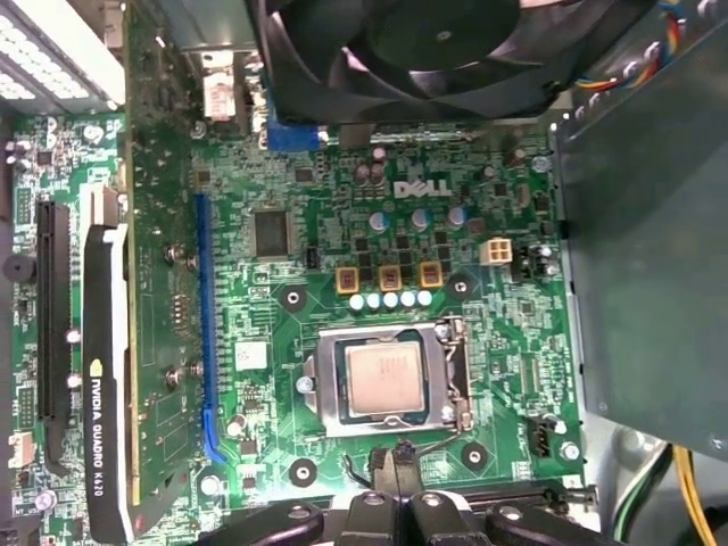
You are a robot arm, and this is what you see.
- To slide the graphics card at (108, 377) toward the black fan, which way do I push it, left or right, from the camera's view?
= right
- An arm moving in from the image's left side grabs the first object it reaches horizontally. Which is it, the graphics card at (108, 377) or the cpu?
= the graphics card
